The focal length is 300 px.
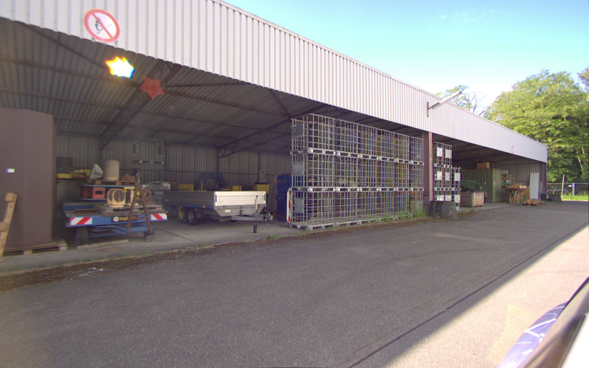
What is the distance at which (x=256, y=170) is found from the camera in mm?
25033

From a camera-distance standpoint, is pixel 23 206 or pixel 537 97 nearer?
pixel 23 206

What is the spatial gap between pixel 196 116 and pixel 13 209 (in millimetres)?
10818

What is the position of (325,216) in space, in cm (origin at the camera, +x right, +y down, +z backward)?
(111, 109, -963)

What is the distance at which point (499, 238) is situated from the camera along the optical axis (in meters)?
8.29

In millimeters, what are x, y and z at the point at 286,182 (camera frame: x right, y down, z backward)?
(-150, 82, -11216)

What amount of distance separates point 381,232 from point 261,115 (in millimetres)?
9720

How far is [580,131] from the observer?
5050 centimetres

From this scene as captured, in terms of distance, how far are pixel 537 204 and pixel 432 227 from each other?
18.7 meters

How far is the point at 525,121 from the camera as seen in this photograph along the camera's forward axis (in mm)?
42169

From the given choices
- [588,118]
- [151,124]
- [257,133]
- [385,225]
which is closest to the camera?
[385,225]

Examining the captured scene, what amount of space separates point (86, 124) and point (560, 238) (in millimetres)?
20309

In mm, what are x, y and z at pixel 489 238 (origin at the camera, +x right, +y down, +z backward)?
(5422, 1523, -8292)

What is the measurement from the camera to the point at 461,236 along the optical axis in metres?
8.66

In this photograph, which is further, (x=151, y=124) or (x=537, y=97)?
(x=537, y=97)

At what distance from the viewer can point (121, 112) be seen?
13.5 m

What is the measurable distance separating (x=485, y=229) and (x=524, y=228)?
1.83 metres

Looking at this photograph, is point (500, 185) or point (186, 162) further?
point (500, 185)

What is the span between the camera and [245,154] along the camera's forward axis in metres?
24.4

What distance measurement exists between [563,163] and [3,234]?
175ft

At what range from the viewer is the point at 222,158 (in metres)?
23.1

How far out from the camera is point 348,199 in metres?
10.2

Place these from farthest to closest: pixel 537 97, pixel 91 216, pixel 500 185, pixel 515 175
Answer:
1. pixel 537 97
2. pixel 515 175
3. pixel 500 185
4. pixel 91 216
